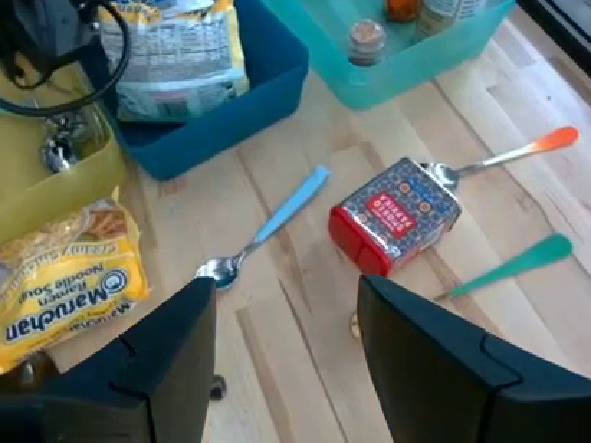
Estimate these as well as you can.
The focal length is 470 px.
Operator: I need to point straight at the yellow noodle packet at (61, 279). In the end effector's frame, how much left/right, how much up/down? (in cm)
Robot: left: 16 centimeters; down: 11 centimeters
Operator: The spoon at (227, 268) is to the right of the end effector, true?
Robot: no
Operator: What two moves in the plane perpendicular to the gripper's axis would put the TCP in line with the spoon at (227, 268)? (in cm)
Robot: left: 3 centimeters; down: 12 centimeters
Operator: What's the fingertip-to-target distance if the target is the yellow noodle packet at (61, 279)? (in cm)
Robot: 30 centimeters
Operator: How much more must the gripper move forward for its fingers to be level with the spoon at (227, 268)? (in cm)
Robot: 26 centimeters
